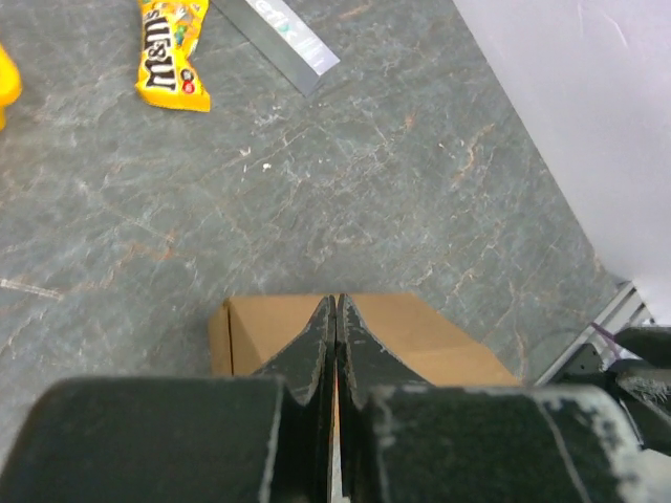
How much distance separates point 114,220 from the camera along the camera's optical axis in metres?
0.33

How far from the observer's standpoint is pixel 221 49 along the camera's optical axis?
0.43 m

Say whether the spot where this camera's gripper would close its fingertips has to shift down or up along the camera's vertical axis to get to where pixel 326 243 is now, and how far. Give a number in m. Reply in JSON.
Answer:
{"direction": "up", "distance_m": 0.028}

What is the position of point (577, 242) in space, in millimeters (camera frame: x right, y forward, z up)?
(380, 660, 16)

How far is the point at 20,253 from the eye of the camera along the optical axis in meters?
0.29

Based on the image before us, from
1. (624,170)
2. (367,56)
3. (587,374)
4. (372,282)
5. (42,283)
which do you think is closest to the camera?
(42,283)

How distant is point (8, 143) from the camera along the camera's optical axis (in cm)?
30.5

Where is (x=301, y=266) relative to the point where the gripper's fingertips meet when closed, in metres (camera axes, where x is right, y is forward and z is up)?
(-0.036, 0.245, 0.006)

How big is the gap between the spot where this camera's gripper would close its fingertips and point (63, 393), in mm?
117

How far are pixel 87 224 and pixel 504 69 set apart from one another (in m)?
0.69

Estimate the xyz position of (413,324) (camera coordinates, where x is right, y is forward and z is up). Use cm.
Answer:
(5.6, 32.2, -5.6)

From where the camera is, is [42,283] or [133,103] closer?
[42,283]

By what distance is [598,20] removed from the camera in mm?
602

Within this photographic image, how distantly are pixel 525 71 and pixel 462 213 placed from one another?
338mm

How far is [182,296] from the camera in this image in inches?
13.05

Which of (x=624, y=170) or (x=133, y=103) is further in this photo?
(x=624, y=170)

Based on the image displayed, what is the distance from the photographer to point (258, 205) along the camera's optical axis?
1.289 feet

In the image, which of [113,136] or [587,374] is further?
[587,374]

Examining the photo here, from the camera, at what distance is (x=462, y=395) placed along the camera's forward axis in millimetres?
34

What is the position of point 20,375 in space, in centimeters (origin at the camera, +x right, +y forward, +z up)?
(-20.9, 26.5, -8.0)

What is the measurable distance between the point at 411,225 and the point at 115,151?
31.2cm

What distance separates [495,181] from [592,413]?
61.4 cm

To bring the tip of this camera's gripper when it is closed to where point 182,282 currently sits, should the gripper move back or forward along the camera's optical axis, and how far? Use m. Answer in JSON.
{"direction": "forward", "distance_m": 0.186}

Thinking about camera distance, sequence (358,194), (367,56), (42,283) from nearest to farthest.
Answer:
1. (42,283)
2. (358,194)
3. (367,56)

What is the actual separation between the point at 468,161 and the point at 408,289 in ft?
0.79

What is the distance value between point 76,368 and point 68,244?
91mm

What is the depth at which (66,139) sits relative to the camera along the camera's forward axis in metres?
0.33
